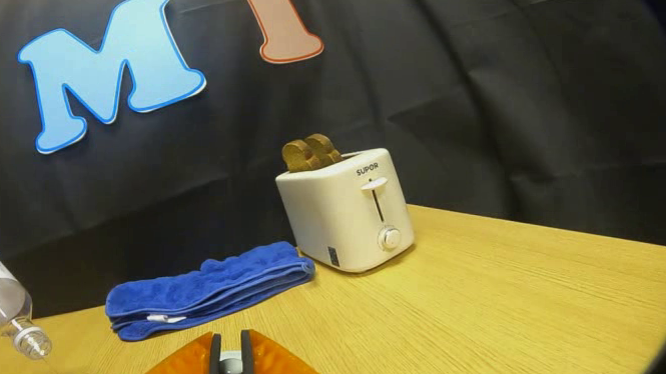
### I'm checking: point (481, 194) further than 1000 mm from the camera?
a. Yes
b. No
b. No

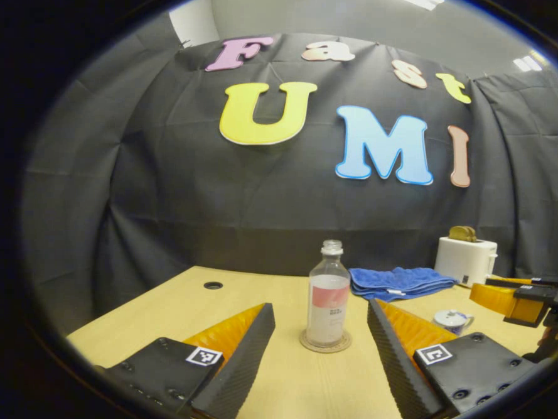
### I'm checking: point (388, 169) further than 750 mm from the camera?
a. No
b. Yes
a. No

